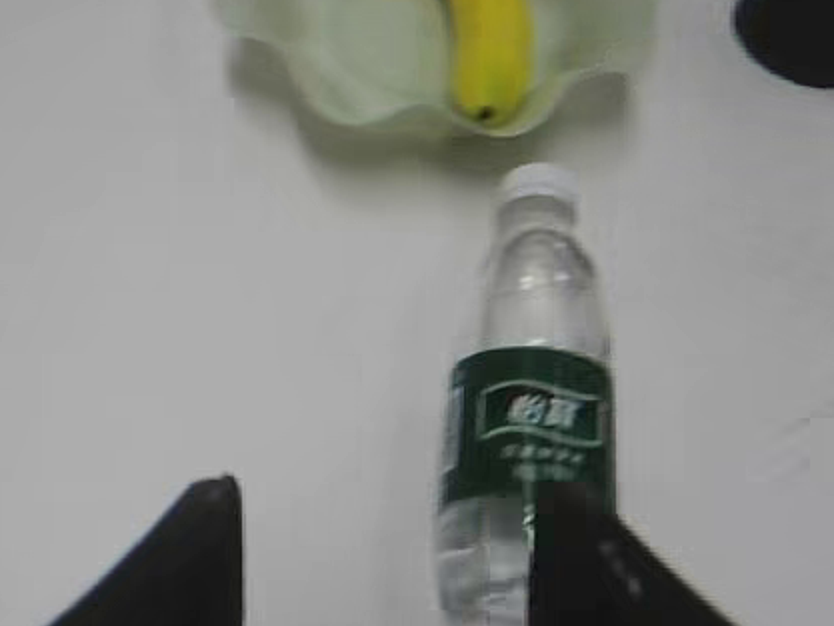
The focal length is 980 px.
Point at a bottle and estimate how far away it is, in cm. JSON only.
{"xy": [529, 411], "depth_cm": 32.2}
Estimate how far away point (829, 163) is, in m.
0.47
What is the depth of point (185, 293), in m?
0.40
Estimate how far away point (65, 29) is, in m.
0.47
